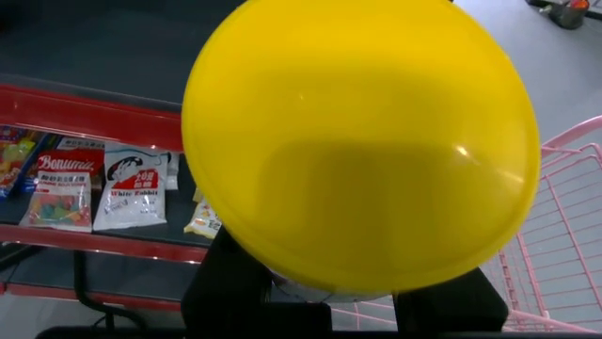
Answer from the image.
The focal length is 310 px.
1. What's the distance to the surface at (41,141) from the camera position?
About 66.1 cm from the camera.
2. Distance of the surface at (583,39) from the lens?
About 252.6 cm from the camera.
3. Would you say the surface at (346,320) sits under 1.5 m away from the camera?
yes
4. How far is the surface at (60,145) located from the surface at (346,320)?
Around 93.0 cm.
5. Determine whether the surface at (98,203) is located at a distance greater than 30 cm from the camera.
yes
